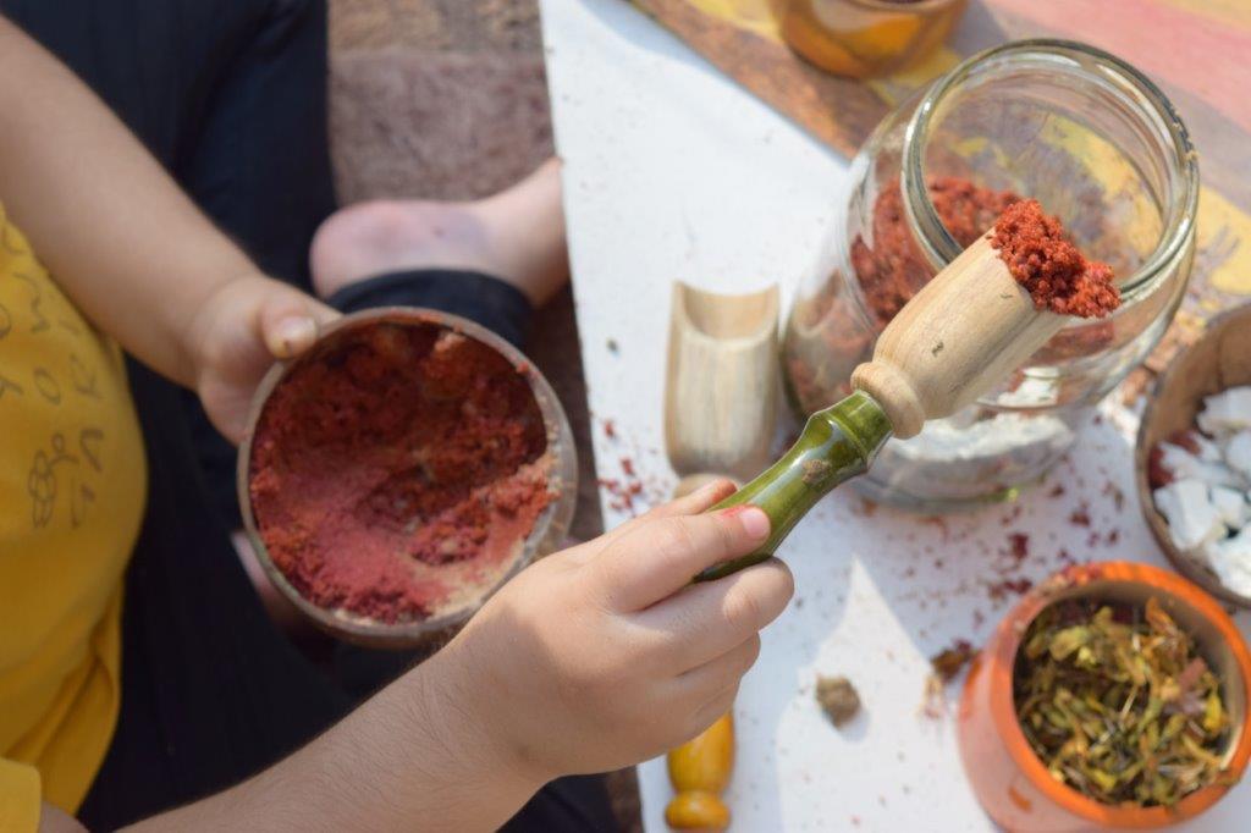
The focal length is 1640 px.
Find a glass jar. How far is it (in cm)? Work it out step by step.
Location: (952, 202)
Edges: (870, 495), (1109, 55)
Size in the image = sqrt((1109 - 870)^2 + (495 - 55)^2) = 501 px
True size: about 16.0 cm
Depth = focal length * true size / size in the image = 1640 * 16.0 / 501 = 52.4 cm
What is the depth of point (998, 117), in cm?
54.4
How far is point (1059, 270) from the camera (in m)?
0.430
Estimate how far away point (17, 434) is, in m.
0.555
